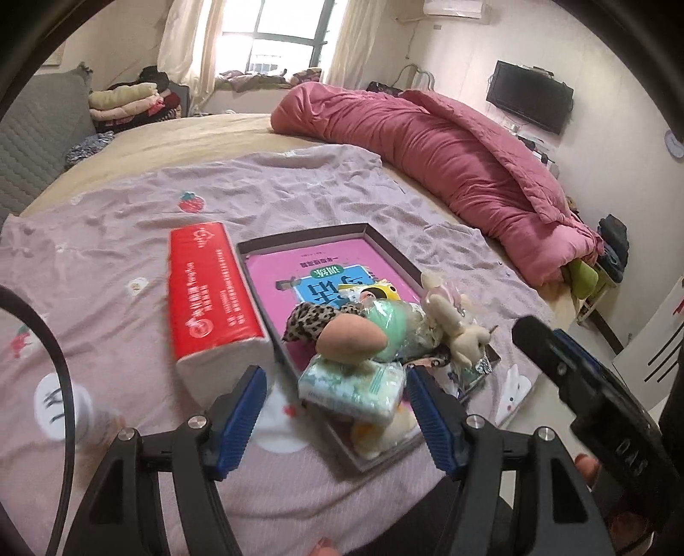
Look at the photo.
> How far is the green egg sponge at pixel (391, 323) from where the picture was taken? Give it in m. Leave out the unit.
0.228
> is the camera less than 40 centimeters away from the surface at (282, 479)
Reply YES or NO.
YES.
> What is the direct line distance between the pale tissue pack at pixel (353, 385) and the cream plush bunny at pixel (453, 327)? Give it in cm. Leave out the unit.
11.3
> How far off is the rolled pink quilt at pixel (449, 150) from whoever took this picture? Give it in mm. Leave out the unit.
619
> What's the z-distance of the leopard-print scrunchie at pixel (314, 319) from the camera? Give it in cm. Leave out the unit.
22.7
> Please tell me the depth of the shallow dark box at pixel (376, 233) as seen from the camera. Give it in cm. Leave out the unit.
41.5
